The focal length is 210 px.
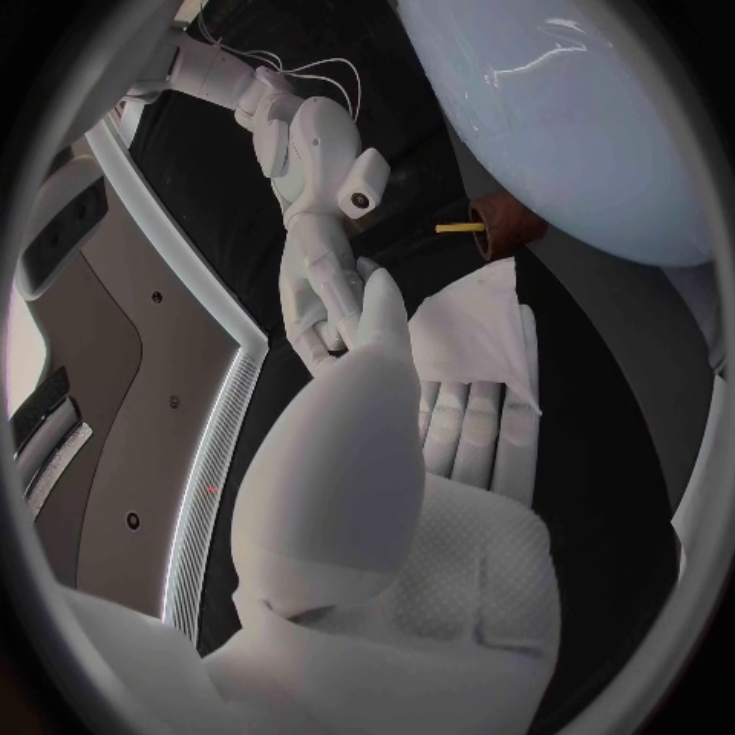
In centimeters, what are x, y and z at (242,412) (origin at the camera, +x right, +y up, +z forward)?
(-88.8, -24.3, 129.1)

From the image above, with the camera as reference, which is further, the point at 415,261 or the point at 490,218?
the point at 415,261

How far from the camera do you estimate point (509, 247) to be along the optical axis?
25.6cm

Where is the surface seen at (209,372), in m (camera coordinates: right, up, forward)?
(-1.058, -0.020, 1.138)

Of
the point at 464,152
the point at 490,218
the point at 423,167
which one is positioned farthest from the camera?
the point at 423,167

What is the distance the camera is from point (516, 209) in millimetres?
227

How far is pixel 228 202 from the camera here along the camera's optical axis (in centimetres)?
90.4

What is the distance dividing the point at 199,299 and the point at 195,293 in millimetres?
48

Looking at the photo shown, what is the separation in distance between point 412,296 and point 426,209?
1.242 ft

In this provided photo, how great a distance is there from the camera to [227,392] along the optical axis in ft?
4.021

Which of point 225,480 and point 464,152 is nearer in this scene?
point 464,152

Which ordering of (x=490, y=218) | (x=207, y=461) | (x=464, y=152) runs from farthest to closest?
(x=207, y=461) > (x=464, y=152) > (x=490, y=218)

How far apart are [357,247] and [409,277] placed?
370 millimetres

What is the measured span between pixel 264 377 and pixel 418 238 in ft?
3.978

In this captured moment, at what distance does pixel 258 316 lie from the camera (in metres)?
1.446

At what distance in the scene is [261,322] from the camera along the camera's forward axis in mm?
1488

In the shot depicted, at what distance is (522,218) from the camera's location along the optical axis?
0.753 feet

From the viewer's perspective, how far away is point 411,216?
891 millimetres

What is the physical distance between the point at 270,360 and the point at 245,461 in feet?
2.024

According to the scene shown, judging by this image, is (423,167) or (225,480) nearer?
(423,167)

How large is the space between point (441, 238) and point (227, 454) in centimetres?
158.3

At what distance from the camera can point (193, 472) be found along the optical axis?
0.928 metres

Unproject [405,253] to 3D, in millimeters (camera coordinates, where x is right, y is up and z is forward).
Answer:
(169, 456, 967)
